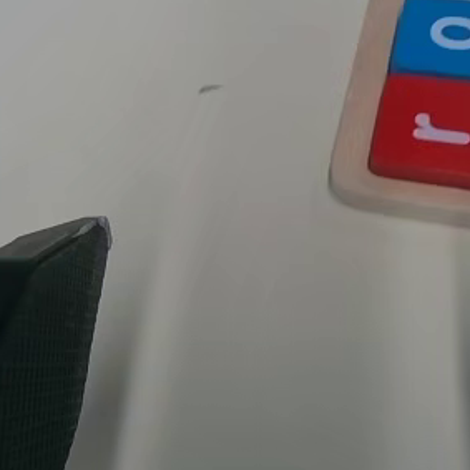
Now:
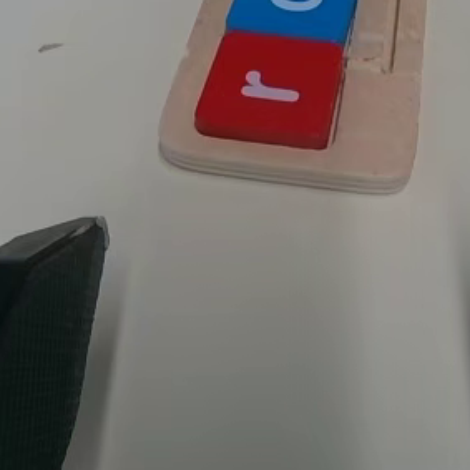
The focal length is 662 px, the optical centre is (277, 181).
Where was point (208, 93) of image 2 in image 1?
[379, 134]
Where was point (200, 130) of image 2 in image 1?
[374, 170]
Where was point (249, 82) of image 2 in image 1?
[420, 124]
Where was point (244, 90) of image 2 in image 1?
[416, 132]
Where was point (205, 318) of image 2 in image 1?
[388, 352]
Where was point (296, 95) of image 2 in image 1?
[467, 137]
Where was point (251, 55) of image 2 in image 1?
[418, 95]
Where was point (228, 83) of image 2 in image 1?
[398, 125]
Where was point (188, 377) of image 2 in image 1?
[377, 410]
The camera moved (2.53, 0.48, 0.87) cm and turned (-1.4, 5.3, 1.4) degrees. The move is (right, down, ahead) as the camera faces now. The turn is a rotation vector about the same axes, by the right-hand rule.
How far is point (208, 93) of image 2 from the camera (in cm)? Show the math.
Same point in image 1: (379, 134)
Lens distortion: small
With the camera's turn undone = (379, 134) rotated by (1.4, -5.3, -1.4) degrees = (316, 117)
Disparity in x = 316 - 208 = 108 px
Pixels from centre = 316 - 277 = 39 px
Depth = (focal length * move right - pixels from centre * move ahead) / disparity = (662 * 2.53 - 39 * 0.87) / 108 = (1674.86 - 33.93) / 108 = 1640.93 / 108 = 15.2 cm
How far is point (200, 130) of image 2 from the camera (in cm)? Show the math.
Same point in image 1: (374, 170)
Lens distortion: small
With the camera's turn undone = (374, 170) rotated by (1.4, -5.3, -1.4) degrees = (312, 152)
Disparity in x = 312 - 200 = 112 px
Pixels from centre = 312 - 277 = 35 px
Depth = (focal length * move right - pixels from centre * move ahead) / disparity = (662 * 2.53 - 35 * 0.87) / 112 = (1674.86 - 30.45) / 112 = 1644.41 / 112 = 14.7 cm
